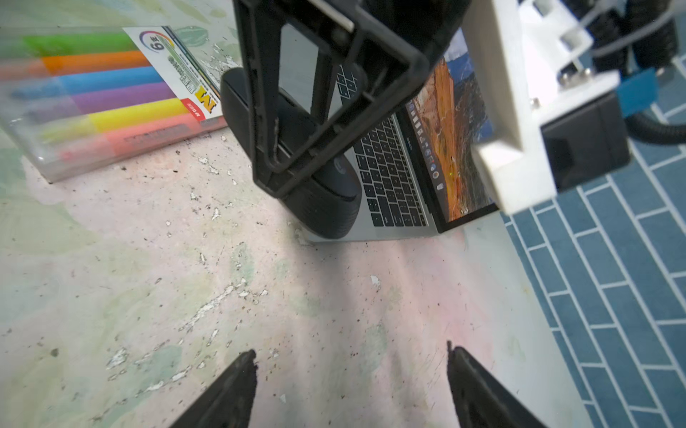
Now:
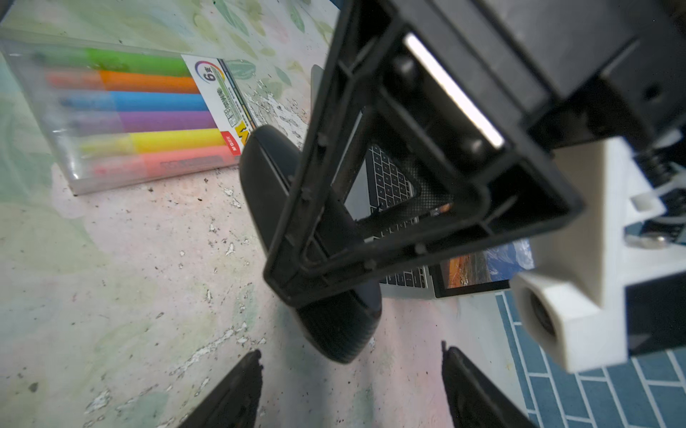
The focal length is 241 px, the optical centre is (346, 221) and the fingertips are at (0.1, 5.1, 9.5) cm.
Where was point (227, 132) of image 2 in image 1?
[187, 99]
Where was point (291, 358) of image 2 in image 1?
[296, 305]
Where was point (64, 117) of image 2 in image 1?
[18, 108]
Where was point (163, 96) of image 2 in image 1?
[113, 73]
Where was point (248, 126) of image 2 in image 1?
[209, 90]
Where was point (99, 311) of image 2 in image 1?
[100, 283]
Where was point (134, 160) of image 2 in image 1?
[98, 140]
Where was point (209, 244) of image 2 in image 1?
[193, 212]
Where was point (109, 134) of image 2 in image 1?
[67, 118]
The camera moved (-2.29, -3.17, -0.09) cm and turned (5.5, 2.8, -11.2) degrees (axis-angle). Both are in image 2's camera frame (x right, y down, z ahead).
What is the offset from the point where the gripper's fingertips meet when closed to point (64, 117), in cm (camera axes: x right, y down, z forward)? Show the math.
Same point in image 1: (18, 108)
Lens distortion: small
With the camera's turn undone = (18, 108) rotated by (-5.5, -2.8, 11.2) degrees = (28, 66)
Shift in y = 66 - 117 = -51 px
Pixels from centre = 66 - 221 = -155 px
Depth = (focal length × move down - pixels from centre × move ahead) / shift = (241 × (-3.17) - (-155) × (-0.09)) / (-51) = (-763.97 - 13.95) / (-51) = -777.92 / (-51) = 15.3 cm
Right of the camera ≈ -17.9 cm
Down from the camera ≈ -6.2 cm
Offset = (right, down, depth) - fingertips = (-17.9, -6.2, 15.3) - (0.1, 5.1, 9.5) = (-18.0, -11.3, 5.8) cm
Would closing now pinch that exact spot? no
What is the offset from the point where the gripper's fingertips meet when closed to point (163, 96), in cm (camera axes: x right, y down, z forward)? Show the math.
Same point in image 1: (113, 73)
Lens distortion: small
With the camera's turn undone = (113, 73) rotated by (-5.5, -2.8, 11.2) degrees = (136, 56)
Shift in y = 56 - 96 = -40 px
Pixels from centre = 56 - 221 = -165 px
Depth = (focal length × move down - pixels from centre × move ahead) / shift = (241 × (-3.17) - (-165) × (-0.09)) / (-40) = (-763.97 - 14.85) / (-40) = -778.82 / (-40) = 19.5 cm
Right of the camera ≈ -14.8 cm
Down from the camera ≈ -9.5 cm
Offset = (right, down, depth) - fingertips = (-14.8, -9.5, 19.5) - (0.1, 5.1, 9.5) = (-14.9, -14.6, 10.0) cm
Would closing now pinch that exact spot? no
